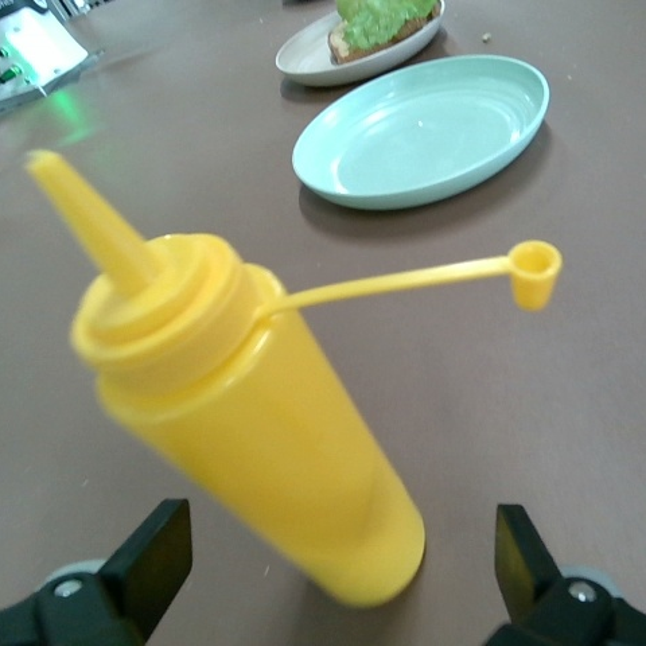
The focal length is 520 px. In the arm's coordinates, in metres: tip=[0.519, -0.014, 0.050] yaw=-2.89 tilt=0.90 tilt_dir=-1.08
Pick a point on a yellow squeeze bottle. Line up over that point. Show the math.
Yellow squeeze bottle: pixel (205, 355)
Going straight down, the gripper lands at: (348, 514)
Offset right in the picture ≈ 0.002 m
Offset up in the picture ≈ -0.005 m, ignoring height (the point only appears above the landing spot because of the viewpoint)
Picture right, in the arm's axes = (cos(yaw), sin(yaw)) = (cos(-2.89), sin(-2.89)) = (-0.969, -0.249)
Picture up, in the arm's axes = (-sin(yaw), cos(yaw)) = (0.249, -0.969)
Move = offset right × picture right + offset up × picture up = 0.002 × (-0.969, -0.249) + (-0.005) × (0.249, -0.969) = (-0.003, 0.004) m
Goal = tip + move = (0.519, -0.014) + (-0.003, 0.004) = (0.516, -0.010) m
Distance to move = √((-0.003)² + 0.004²) = 0.005 m
Already lined up (within 0.02 m)? 0.005 < 0.02, so yes
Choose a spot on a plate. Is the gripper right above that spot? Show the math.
Plate: pixel (431, 128)
Going straight down, the gripper lands at: (348, 514)
Offset right in the picture ≈ 0.042 m
Offset up in the picture ≈ 0.332 m
Picture right, in the arm's axes = (cos(yaw), sin(yaw)) = (cos(-2.89), sin(-2.89)) = (-0.969, -0.249)
Picture up, in the arm's axes = (-sin(yaw), cos(yaw)) = (0.249, -0.969)
Move = offset right × picture right + offset up × picture up = 0.042 × (-0.969, -0.249) + 0.332 × (0.249, -0.969) = (0.042, -0.332) m
Goal = tip + move = (0.519, -0.014) + (0.042, -0.332) = (0.561, -0.346) m
Distance to move = √(0.042² + (-0.332)²) = 0.335 m
Lined up (within 0.02 m)? 0.335 ≥ 0.02, so no
